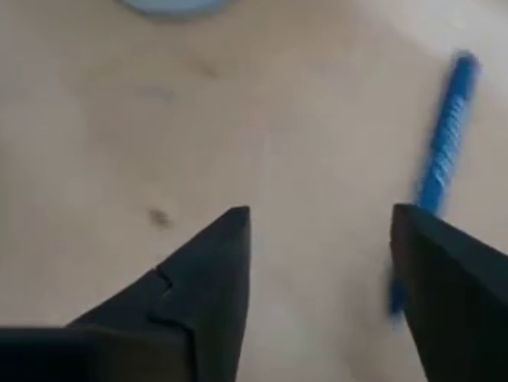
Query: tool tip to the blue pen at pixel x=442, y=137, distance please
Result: 2.6 in
